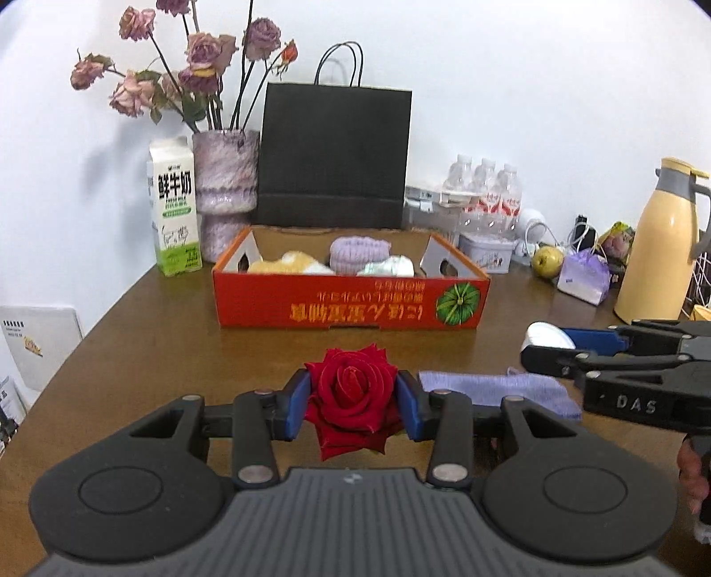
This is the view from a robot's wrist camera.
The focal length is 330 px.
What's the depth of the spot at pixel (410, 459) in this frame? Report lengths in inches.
approx. 8.7 in

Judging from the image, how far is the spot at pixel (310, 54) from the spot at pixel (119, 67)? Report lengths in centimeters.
approx. 43.3 cm

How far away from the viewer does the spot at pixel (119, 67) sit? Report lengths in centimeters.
approx. 45.3 cm

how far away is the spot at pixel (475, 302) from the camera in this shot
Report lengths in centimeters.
approx. 39.1 cm

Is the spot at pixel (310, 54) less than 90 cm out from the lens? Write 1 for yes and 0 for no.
1

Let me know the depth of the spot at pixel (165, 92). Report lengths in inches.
approx. 17.1 in

